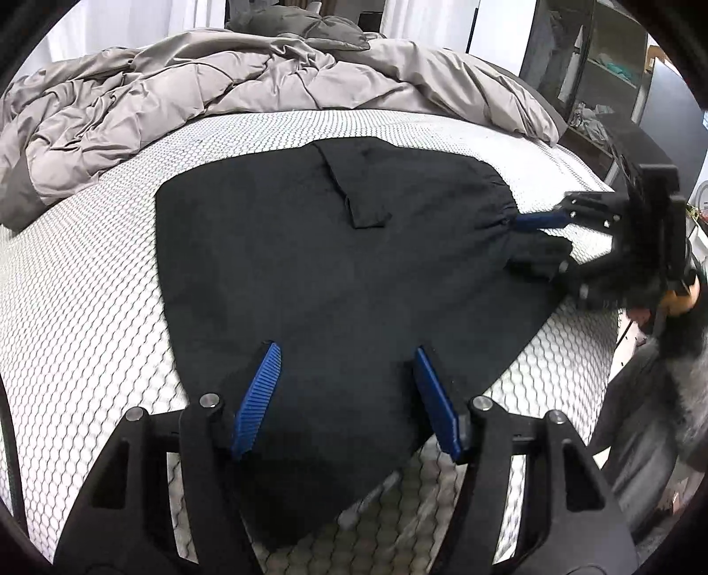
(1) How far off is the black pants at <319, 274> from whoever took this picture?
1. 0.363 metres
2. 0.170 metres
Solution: 2.
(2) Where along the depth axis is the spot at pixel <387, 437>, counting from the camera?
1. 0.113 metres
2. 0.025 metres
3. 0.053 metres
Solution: 1.
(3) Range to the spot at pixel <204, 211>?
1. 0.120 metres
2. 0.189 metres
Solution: 2.
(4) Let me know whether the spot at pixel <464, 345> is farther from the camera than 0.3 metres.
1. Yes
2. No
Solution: 2.
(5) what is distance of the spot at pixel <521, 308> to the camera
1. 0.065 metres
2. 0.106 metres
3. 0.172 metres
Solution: 3.
